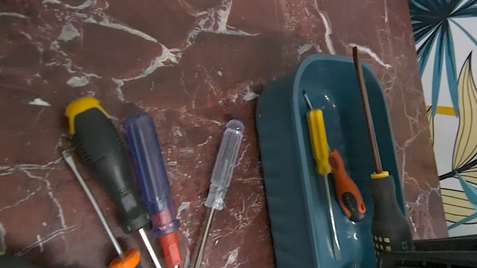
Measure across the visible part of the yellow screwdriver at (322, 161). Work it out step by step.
Actual span ≈ 16.3 cm
Opposite edges: (313, 107), (340, 259)
Span in the image = √((340 − 313)² + (259 − 107)²) = 154 px
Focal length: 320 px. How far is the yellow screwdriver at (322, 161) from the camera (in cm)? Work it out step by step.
Distance from the camera = focal length × actual span / span in the image = 320 × 16.3 / 154 = 33.9 cm
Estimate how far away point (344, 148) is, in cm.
39.4
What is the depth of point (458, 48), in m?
0.633
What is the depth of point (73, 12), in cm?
21.9
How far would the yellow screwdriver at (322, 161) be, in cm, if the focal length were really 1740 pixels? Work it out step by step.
Distance from the camera = focal length × actual span / span in the image = 1740 × 16.3 / 154 = 184.2 cm
